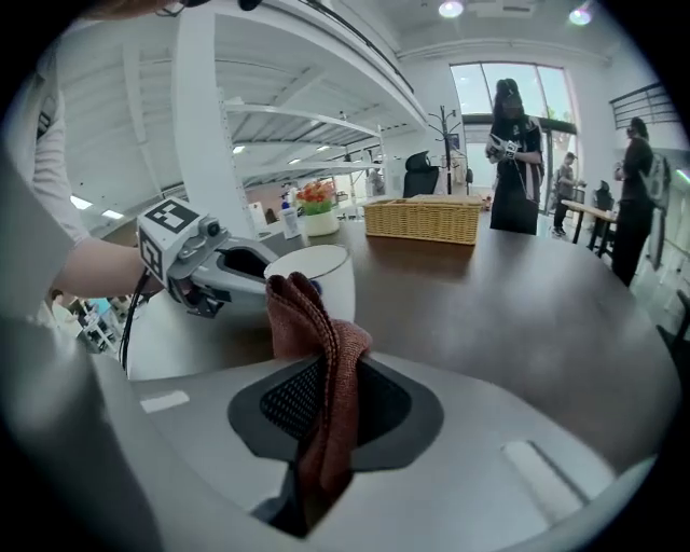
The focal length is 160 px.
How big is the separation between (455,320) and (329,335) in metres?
0.154

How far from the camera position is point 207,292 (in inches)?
6.23

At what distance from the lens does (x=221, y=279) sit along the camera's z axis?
0.147 metres

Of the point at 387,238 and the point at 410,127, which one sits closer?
the point at 387,238

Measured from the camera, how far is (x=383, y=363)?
0.278 ft

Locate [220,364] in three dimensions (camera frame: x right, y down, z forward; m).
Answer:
(-0.151, 0.117, 0.153)

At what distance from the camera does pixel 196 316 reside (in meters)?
0.249

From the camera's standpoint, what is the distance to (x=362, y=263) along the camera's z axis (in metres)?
0.333

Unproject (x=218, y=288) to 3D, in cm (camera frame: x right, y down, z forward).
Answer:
(-13.4, 2.1, 14.7)

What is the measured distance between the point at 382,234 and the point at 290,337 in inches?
15.93

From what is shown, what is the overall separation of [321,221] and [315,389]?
530 mm

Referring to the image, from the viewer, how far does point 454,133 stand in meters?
3.074

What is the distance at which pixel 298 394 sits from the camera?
74 mm

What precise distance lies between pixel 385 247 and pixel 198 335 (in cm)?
41.7

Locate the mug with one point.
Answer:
(327, 276)

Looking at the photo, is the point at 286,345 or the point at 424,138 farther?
the point at 424,138

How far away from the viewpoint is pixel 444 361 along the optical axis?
12.5 cm

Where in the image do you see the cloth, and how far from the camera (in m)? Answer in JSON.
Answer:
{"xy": [344, 372], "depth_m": 0.091}
